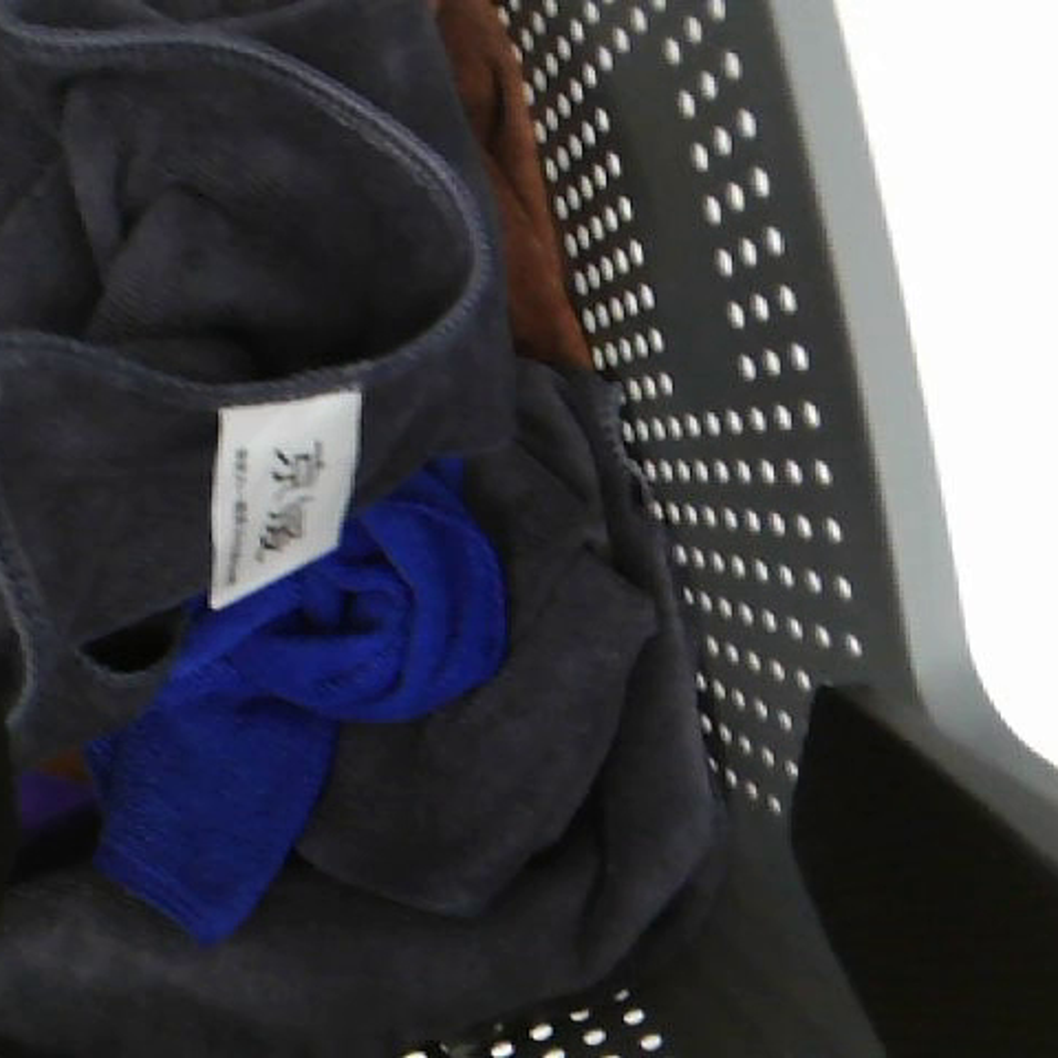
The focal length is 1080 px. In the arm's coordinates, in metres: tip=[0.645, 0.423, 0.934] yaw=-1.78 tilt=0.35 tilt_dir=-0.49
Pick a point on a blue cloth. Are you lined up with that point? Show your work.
Blue cloth: at (298, 684)
Where the gripper would land: (335, 598)
Error right in the image ~ -0.009 m
Error up in the image ~ -0.020 m
Image right, in the arm's axes = (cos(yaw), sin(yaw)) = (cos(-1.78), sin(-1.78)) = (-0.208, -0.978)
Image up, in the arm's axes = (-sin(yaw), cos(yaw)) = (0.978, -0.208)
Move = error right * image right + error up * image up = -0.009 * (-0.208, -0.978) + (-0.020) * (0.978, -0.208) = (-0.018, 0.013) m
New position = tip + move = (0.645, 0.423) + (-0.018, 0.013) = (0.627, 0.436) m
Length of the move = sqrt((-0.018)**2 + 0.013**2) = 0.022 m
Lined up (within 0.02 m)? 0.022 >= 0.02, so no
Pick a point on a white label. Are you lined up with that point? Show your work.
White label: at (285, 490)
Where the gripper would land: (335, 598)
Error right in the image ~ -0.013 m
Error up in the image ~ 0.028 m
Image right, in the arm's axes = (cos(yaw), sin(yaw)) = (cos(-1.78), sin(-1.78)) = (-0.208, -0.978)
Image up, in the arm's axes = (-sin(yaw), cos(yaw)) = (0.978, -0.208)
Move = error right * image right + error up * image up = -0.013 * (-0.208, -0.978) + 0.028 * (0.978, -0.208) = (0.030, 0.007) m
New position = tip + move = (0.645, 0.423) + (0.030, 0.007) = (0.675, 0.430) m
Length of the move = sqrt(0.030**2 + 0.007**2) = 0.031 m
Lined up (within 0.02 m)? 0.031 >= 0.02, so no
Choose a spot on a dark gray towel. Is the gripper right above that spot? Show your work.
Dark gray towel: at (144, 241)
Where the gripper would land: (335, 598)
Error right in the image ~ -0.039 m
Error up in the image ~ 0.073 m
Image right, in the arm's axes = (cos(yaw), sin(yaw)) = (cos(-1.78), sin(-1.78)) = (-0.208, -0.978)
Image up, in the arm's axes = (-sin(yaw), cos(yaw)) = (0.978, -0.208)
Move = error right * image right + error up * image up = -0.039 * (-0.208, -0.978) + 0.073 * (0.978, -0.208) = (0.080, 0.023) m
New position = tip + move = (0.645, 0.423) + (0.080, 0.023) = (0.725, 0.446) m
Length of the move = sqrt(0.080**2 + 0.023**2) = 0.083 m
Lined up (within 0.02 m)? 0.083 >= 0.02, so no
